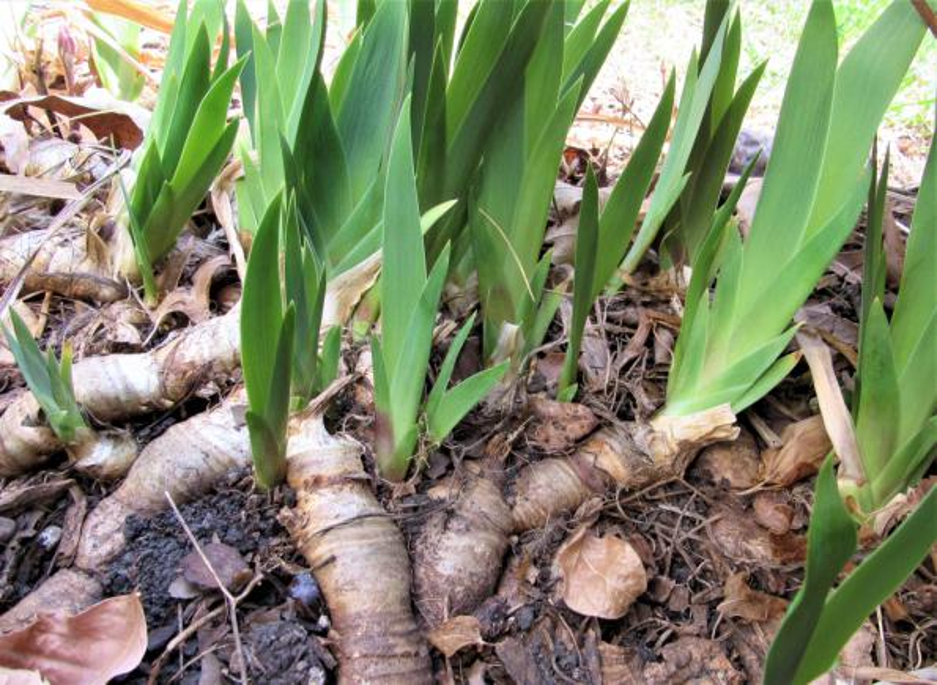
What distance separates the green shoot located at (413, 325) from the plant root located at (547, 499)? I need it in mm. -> 92mm.
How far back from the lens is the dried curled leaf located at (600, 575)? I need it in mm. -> 428mm.
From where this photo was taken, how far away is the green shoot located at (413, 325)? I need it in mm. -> 414mm.
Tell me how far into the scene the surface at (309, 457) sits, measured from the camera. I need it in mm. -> 448mm.
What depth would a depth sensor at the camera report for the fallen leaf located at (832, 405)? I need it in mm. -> 456mm.
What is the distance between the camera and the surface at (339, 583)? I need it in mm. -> 421mm.
